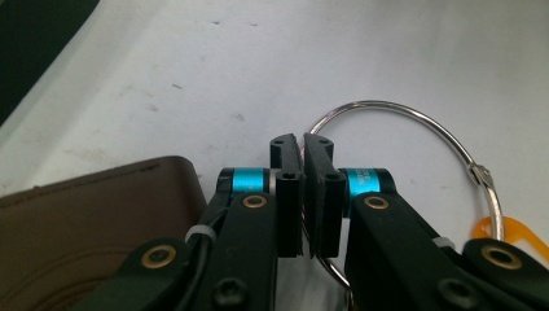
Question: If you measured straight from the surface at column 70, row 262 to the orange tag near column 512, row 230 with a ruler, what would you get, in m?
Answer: 0.159 m

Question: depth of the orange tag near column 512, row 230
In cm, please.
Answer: 11.5 cm

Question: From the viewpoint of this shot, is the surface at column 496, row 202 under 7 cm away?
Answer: No

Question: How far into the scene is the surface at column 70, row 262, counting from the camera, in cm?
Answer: 7.5 cm

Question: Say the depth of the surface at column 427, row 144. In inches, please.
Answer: 5.0 in

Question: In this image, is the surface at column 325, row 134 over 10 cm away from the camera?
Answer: Yes

